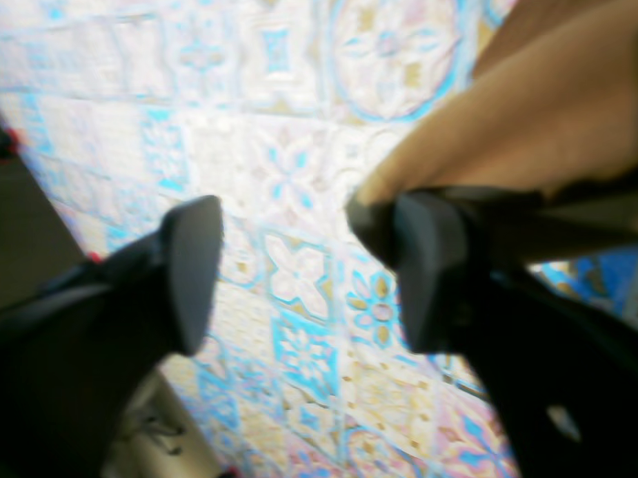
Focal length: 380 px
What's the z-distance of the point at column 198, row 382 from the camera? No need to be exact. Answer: about 581 mm
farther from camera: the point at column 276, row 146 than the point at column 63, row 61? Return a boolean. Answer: false
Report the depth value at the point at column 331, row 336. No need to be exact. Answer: about 336 mm
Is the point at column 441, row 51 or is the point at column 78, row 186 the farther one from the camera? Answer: the point at column 78, row 186
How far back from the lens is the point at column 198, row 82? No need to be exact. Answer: about 325 mm
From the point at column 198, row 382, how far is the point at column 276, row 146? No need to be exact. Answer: about 441 mm
